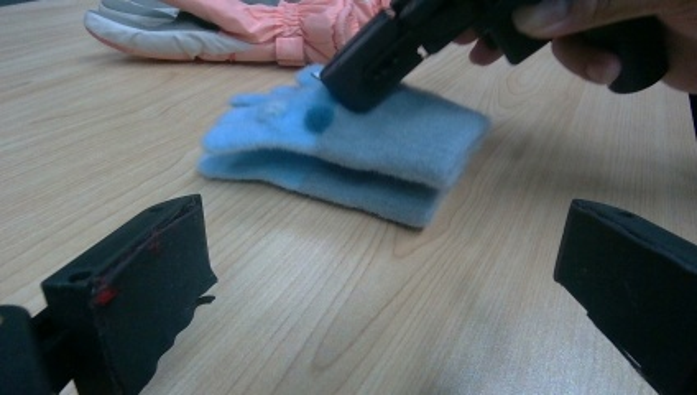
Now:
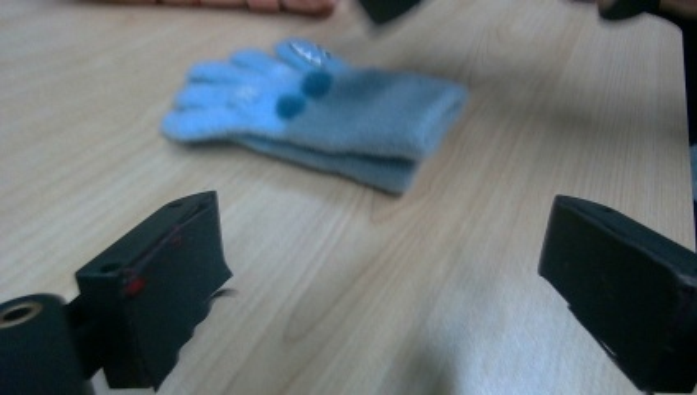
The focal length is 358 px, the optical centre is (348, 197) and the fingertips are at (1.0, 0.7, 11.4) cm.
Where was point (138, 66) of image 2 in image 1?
[180, 116]
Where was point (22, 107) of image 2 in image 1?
[78, 152]
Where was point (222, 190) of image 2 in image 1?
[253, 225]
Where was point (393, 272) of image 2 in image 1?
[417, 303]
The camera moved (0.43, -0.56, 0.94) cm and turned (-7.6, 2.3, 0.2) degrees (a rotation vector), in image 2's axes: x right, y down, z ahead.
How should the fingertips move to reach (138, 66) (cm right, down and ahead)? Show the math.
Same point in image 1: (180, 116)
Lens distortion: small, but the point shifts too little to triangulate reliably
Estimated depth ≈ 20.8 cm
Right of the camera = (x − centre x) × depth ÷ focal length = (138 − 348) × 20.8 ÷ 358 = -12.2 cm
Down from the camera = (y − centre y) × depth ÷ focal length = (66 − 197) × 20.8 ÷ 358 = -7.6 cm
From the fingertips = (right, down, depth) − fingertips = (-12.2, -7.6, 20.8) − (1.0, 0.7, 11.4) = (-13.2, -8.3, 9.4) cm
Between the fingers? no
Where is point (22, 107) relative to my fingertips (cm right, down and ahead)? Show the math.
Same point in image 1: (78, 152)
Lens distortion: small
With the camera's turn undone = (78, 152) rotated by (7.6, -2.3, -0.2) degrees = (47, 101)
Parallax in x = 47 − 22 = 25 px
Pixels from centre = 47 − 348 = -301 px
Depth = (focal length × move right − pixels from centre × move ahead) ÷ parallax = (358 × 0.43 − (-301) × 0.94) ÷ 25 = (153.94 − (-282.94)) ÷ 25 = 436.88 ÷ 25 = 17.5 cm
Right of the camera ≈ -16.1 cm
Down from the camera ≈ -4.4 cm
From the fingertips = (right, down, depth) − fingertips = (-16.1, -4.4, 17.5) − (1.0, 0.7, 11.4) = (-17.1, -5.1, 6.1) cm
Between the fingers? no
